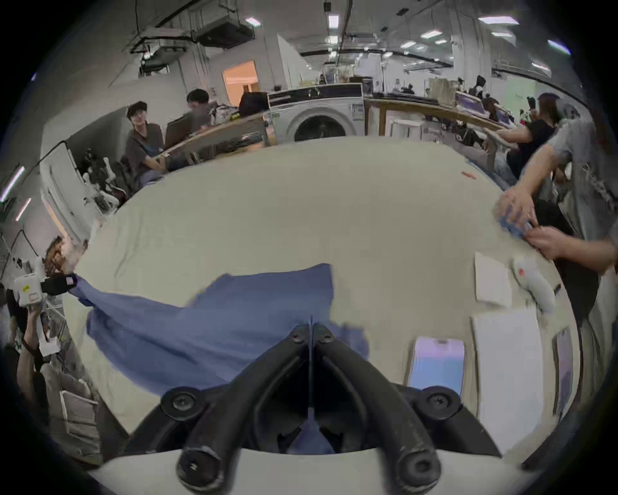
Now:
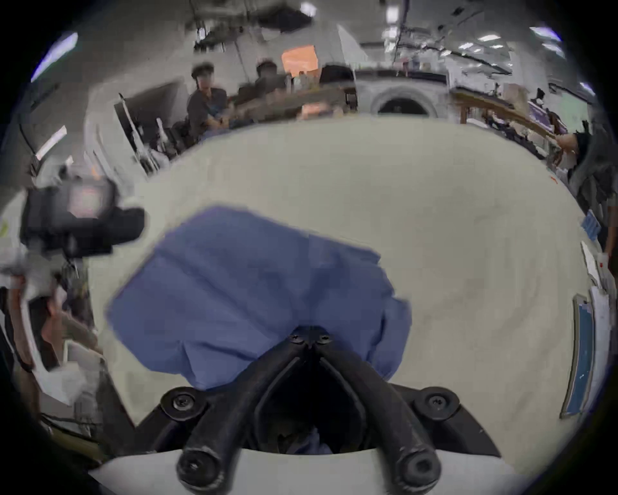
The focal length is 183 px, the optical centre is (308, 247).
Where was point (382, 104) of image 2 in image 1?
[298, 127]
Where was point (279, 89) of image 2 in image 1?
[205, 124]
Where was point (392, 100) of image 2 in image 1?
[308, 120]
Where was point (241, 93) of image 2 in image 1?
[170, 131]
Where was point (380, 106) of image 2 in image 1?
[297, 129]
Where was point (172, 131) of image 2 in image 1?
[121, 165]
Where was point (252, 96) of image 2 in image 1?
[180, 133]
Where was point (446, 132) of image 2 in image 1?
[335, 156]
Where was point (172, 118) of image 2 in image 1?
[119, 150]
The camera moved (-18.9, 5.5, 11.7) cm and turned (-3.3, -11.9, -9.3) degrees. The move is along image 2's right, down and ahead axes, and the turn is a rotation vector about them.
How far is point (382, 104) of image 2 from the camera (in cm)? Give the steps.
In image 1: (298, 127)
Lens distortion: too large to triangulate
Estimated depth ≈ 84.9 cm
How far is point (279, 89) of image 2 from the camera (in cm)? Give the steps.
In image 1: (205, 124)
Lens distortion: too large to triangulate
Estimated depth ≈ 107.0 cm
